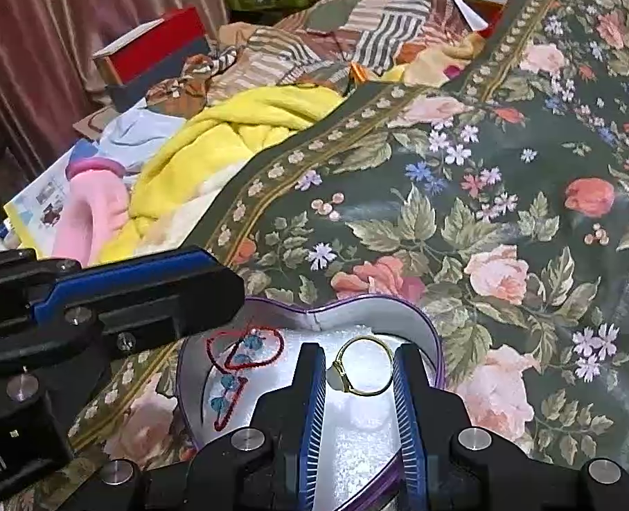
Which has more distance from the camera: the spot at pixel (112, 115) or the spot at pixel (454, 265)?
The spot at pixel (112, 115)
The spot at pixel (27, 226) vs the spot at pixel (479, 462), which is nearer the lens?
The spot at pixel (479, 462)
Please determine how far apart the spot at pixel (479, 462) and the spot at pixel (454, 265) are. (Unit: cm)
Around 14.9cm
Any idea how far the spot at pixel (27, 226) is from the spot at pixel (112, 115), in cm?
Around 49.4cm
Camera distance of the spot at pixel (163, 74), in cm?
Around 96.4cm
